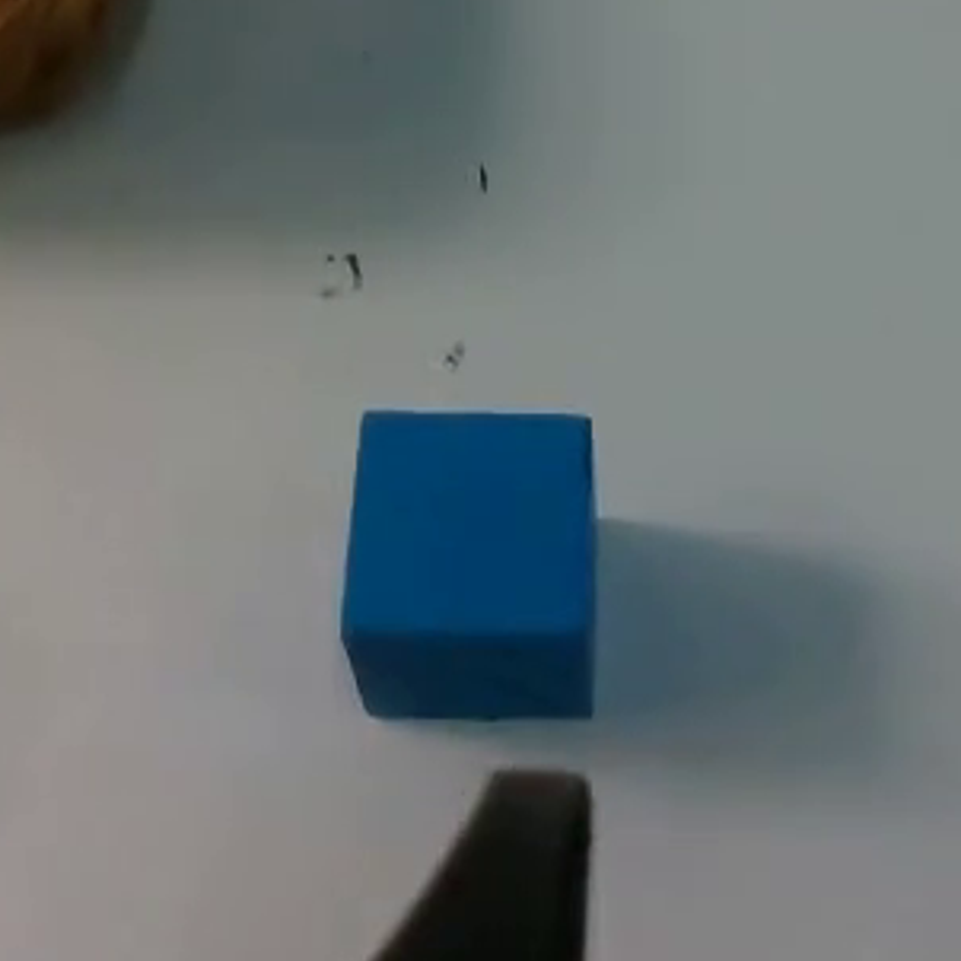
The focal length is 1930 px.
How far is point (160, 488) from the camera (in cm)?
45.9
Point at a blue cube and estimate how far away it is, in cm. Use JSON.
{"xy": [472, 513], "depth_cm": 40.0}
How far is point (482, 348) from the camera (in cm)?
47.9
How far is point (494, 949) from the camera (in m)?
0.09
